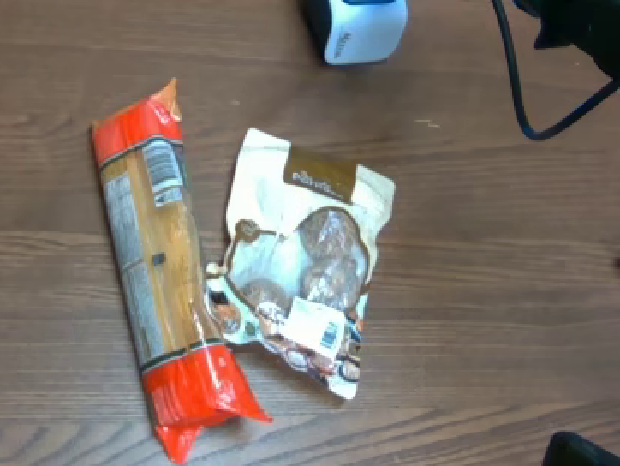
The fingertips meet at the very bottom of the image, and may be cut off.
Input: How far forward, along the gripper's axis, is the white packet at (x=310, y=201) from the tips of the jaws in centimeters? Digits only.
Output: 41
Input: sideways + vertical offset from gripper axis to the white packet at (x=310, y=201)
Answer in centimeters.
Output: right by 6; down by 10
